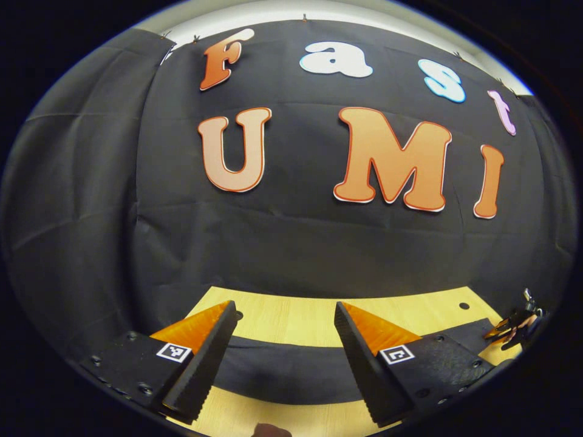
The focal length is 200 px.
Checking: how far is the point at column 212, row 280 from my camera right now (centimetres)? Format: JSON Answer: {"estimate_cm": 71.1}
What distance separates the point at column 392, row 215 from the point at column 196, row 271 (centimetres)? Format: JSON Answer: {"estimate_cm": 75.0}
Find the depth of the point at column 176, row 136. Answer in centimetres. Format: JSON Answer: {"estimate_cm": 58.1}
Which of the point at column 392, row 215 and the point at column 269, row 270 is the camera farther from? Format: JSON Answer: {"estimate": "point at column 269, row 270"}
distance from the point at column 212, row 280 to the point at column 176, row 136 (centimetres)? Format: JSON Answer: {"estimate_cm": 66.1}
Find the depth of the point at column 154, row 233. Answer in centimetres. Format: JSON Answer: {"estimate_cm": 66.0}
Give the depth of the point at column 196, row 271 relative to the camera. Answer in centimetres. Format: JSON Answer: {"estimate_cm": 70.4}
